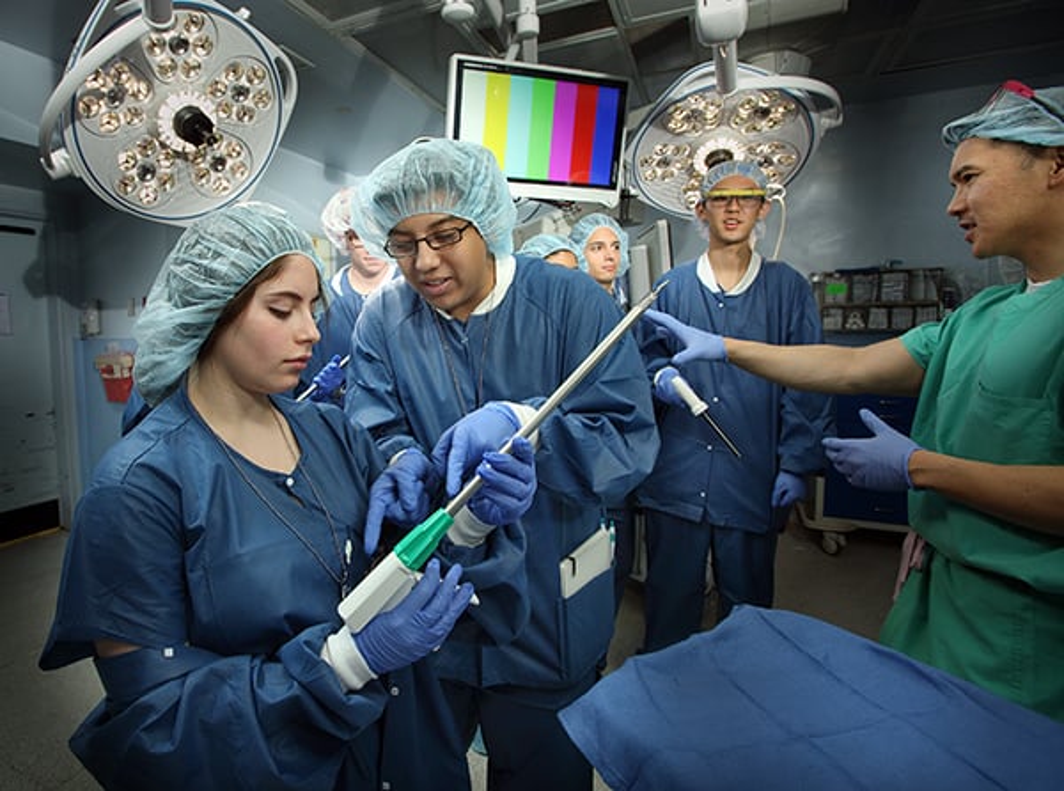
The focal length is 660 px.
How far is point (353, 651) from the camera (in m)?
0.751
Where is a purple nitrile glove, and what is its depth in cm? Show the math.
Pixel: (415, 621)
Endpoints: (367, 664), (460, 577)
Apparent span = sqrt((460 - 367)^2 + (664 - 577)^2) = 127 px
Real span ≈ 14.6 cm
Depth = focal length * real span / apparent span = 660 * 14.6 / 127 = 75.9 cm
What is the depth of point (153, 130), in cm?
115.8
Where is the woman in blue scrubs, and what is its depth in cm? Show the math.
Pixel: (259, 550)
Endpoints: (211, 215), (302, 784)
Apparent span = sqrt((302 - 211)^2 + (784 - 215)^2) = 576 px
Real span ≈ 67.5 cm
Depth = focal length * real span / apparent span = 660 * 67.5 / 576 = 77.3 cm
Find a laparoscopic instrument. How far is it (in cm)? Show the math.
Pixel: (440, 522)
Endpoints: (348, 625), (664, 284)
Apparent span = sqrt((664 - 348)^2 + (625 - 284)^2) = 465 px
Real span ≈ 51.8 cm
Depth = focal length * real span / apparent span = 660 * 51.8 / 465 = 73.5 cm
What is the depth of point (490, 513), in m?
0.908
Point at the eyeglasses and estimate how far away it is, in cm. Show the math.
Pixel: (430, 240)
Endpoints: (385, 250), (472, 226)
Apparent span = sqrt((472 - 385)^2 + (250 - 226)^2) = 90 px
Real span ≈ 14.2 cm
Depth = focal length * real span / apparent span = 660 * 14.2 / 90 = 104.1 cm
